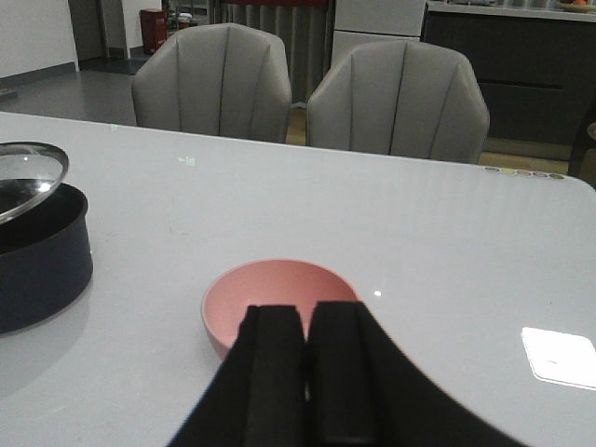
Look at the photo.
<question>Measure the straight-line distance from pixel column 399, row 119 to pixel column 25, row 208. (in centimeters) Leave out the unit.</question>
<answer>107.5</answer>
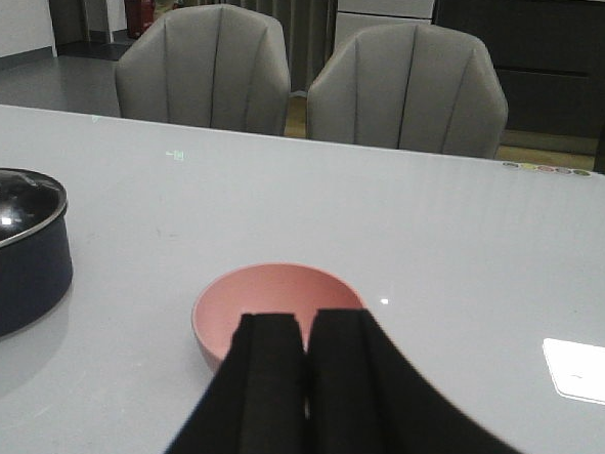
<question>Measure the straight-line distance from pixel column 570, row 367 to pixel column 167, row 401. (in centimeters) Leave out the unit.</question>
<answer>34.0</answer>
